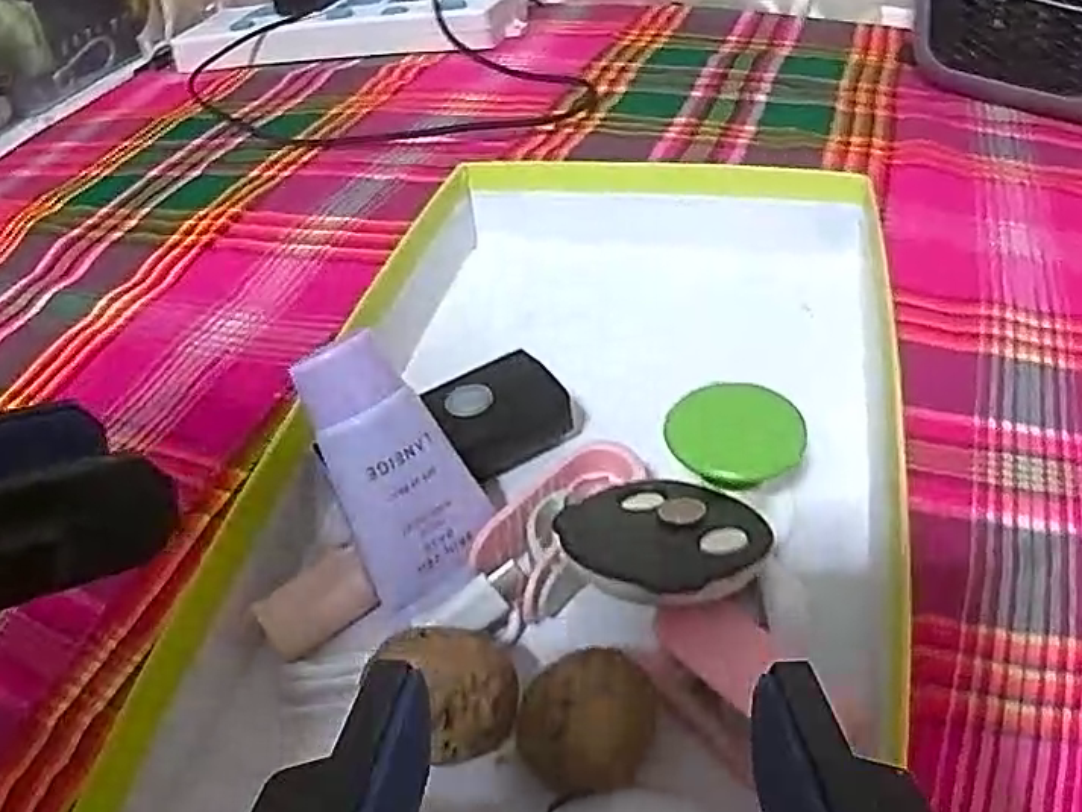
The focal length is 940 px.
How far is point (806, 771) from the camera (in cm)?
9.5
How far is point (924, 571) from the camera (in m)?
0.219
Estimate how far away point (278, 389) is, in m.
0.298
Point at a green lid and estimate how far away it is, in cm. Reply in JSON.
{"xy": [742, 431], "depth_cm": 21.5}
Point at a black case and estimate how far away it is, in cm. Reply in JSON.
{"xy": [500, 404], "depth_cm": 24.2}
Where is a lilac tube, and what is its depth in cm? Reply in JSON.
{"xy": [396, 500], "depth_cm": 20.5}
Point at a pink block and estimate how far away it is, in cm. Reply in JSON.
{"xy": [720, 651], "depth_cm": 17.9}
